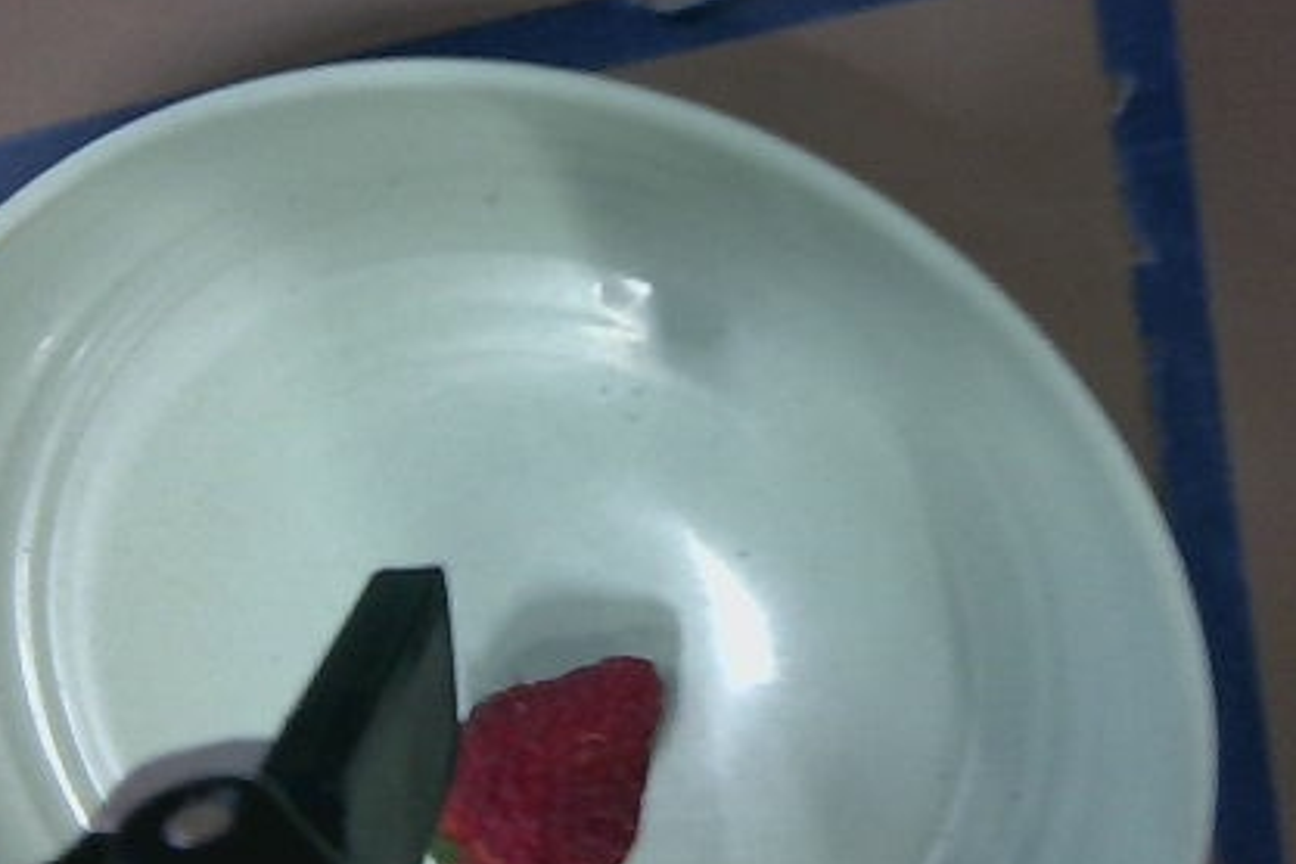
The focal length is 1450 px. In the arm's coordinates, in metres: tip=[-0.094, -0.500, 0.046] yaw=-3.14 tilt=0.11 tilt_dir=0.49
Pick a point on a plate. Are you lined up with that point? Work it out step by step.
Plate: pixel (557, 337)
Spot straight below the gripper: (899, 469)
Error right in the picture ~ -0.046 m
Error up in the picture ~ 0.018 m
Picture right, in the arm's axes = (cos(yaw), sin(yaw)) = (cos(-3.14), sin(-3.14)) = (-1.000, -0.002)
Picture up, in the arm's axes = (-sin(yaw), cos(yaw)) = (0.002, -1.000)
Move = error right * picture right + error up * picture up = -0.046 * (-1.000, -0.002) + 0.018 * (0.002, -1.000) = (0.046, -0.018) m
Goal = tip + move = (-0.094, -0.500) + (0.046, -0.018) = (-0.048, -0.518) m
Distance to move = sqrt(0.046**2 + (-0.018)**2) = 0.049 m
Lined up (within 0.02 m)? 0.049 >= 0.02, so no
